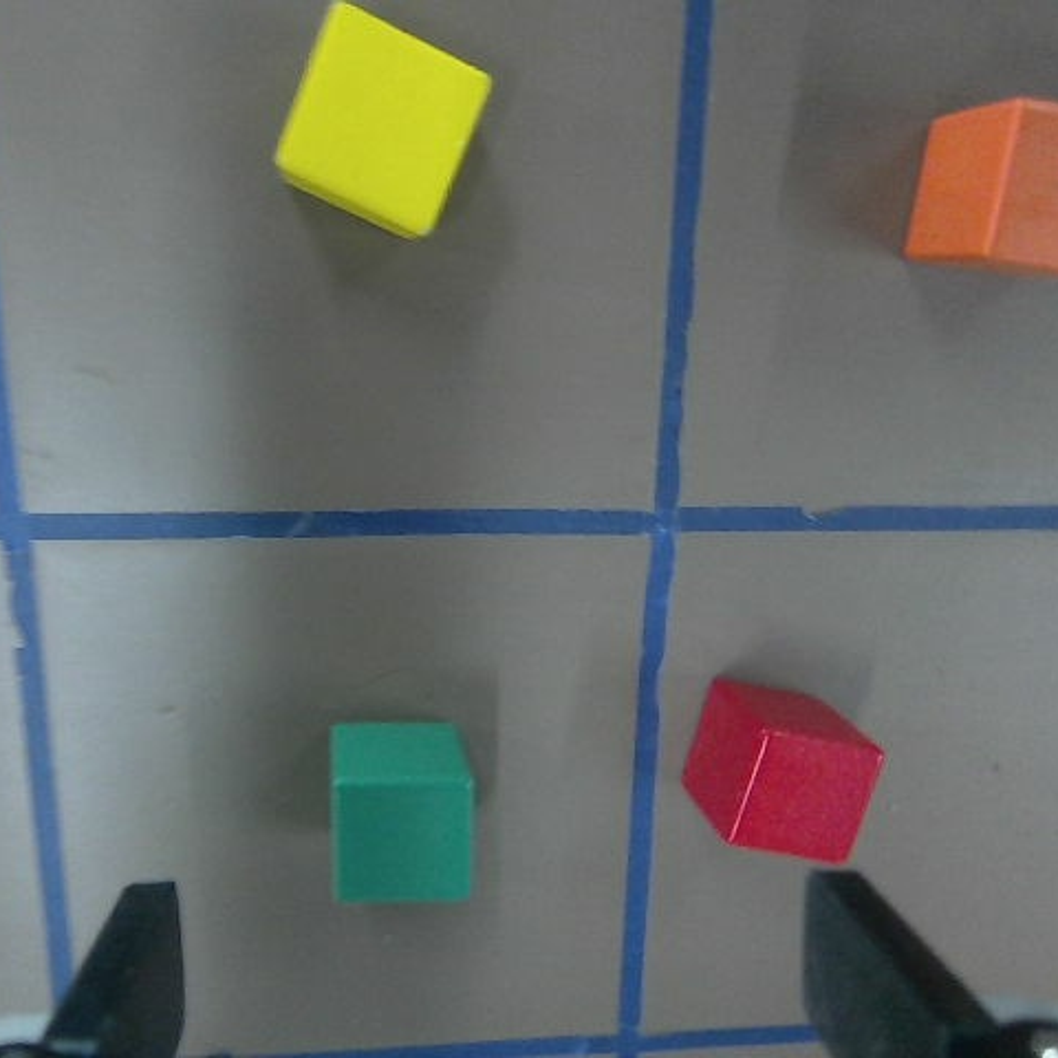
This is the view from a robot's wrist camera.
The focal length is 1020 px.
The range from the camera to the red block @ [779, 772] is 36.5 centimetres.
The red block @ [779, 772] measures 6.4 centimetres across.
